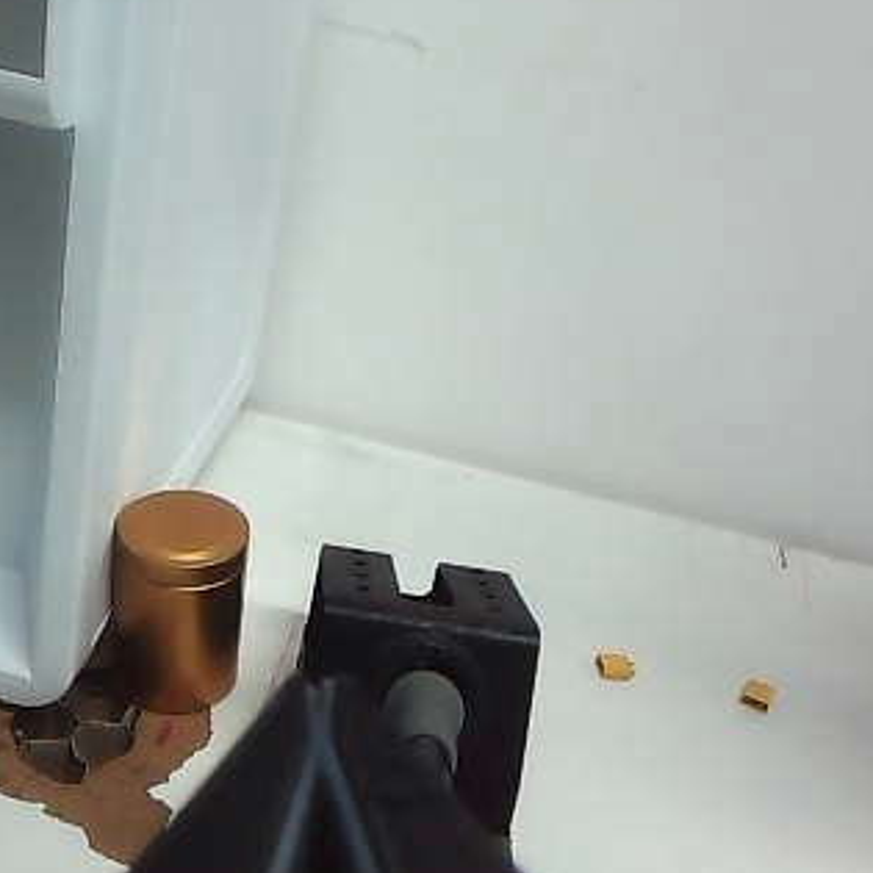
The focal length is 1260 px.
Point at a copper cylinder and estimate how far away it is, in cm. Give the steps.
Location: (178, 539)
Endpoints: (164, 710), (185, 492)
Apparent size = √((185 − 164)² + (710 − 492)²) = 219 px
Actual size ≈ 7.6 cm
Distance from the camera = focal length × actual size ÷ apparent size = 1260 × 7.6 ÷ 219 = 43.7 cm
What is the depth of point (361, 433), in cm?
64.5
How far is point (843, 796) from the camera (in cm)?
45.7
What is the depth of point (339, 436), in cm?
63.5
